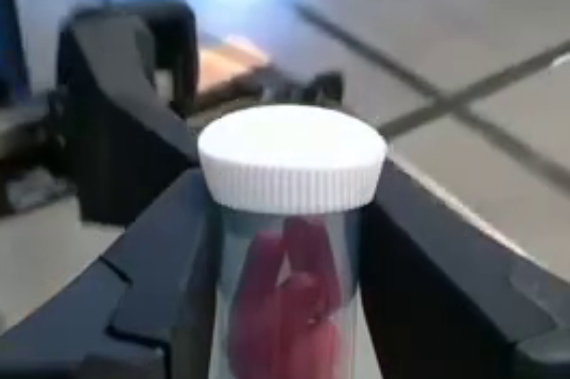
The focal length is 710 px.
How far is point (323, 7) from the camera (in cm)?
276.8
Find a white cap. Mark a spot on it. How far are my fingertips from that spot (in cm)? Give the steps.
Where the fingertips would meet: pixel (299, 208), depth ≈ 10.9 cm
White cap: pixel (293, 158), depth ≈ 8.9 cm
Ahead = object depth − fingertip depth = 8.9 − 10.9 = -2.0 cm
Right of the fingertips ≈ -0.3 cm
Down from the fingertips ≈ -1.0 cm
Straight-line distance = √(ahead² + right² + down²) = √((-2.0)² + (-0.3)² + (-1.0)²) = 2.3 cm
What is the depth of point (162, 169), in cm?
16.4
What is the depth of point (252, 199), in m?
0.087
